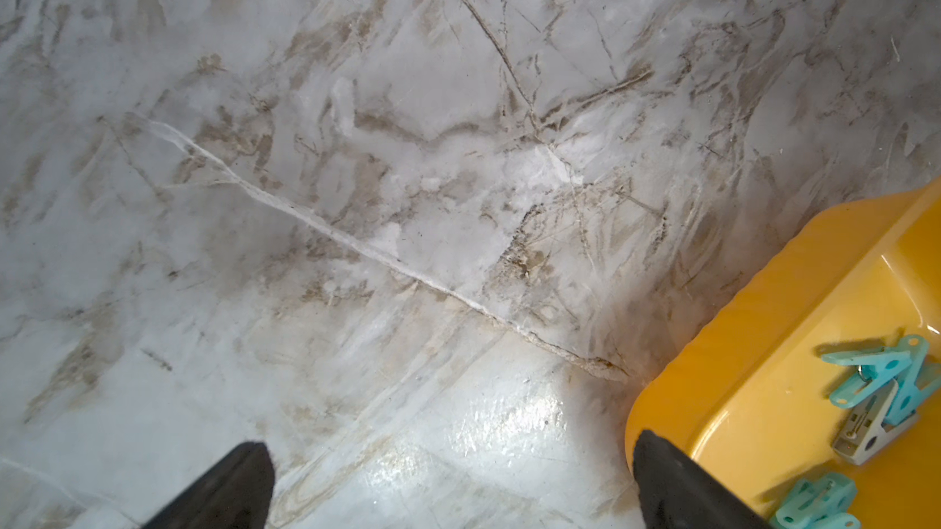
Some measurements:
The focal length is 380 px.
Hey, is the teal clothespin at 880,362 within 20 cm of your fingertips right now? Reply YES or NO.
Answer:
NO
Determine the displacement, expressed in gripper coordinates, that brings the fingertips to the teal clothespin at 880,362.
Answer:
right 26.9 cm, down 8.3 cm and forward 12.0 cm
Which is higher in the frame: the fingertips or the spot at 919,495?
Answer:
the fingertips
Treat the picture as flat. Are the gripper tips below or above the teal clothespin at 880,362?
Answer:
below
